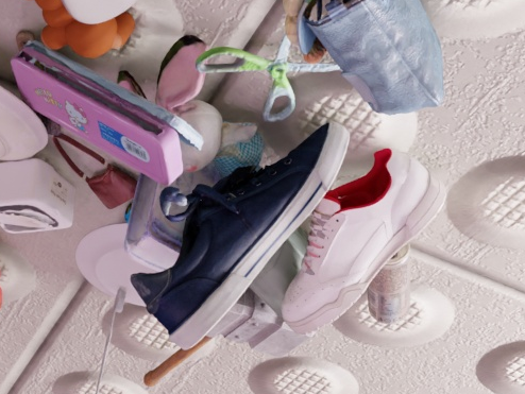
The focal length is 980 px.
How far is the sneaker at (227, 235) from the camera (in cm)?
99.4
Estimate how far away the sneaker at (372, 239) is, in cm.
107.9
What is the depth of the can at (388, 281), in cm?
120.4
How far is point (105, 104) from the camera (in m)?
0.935
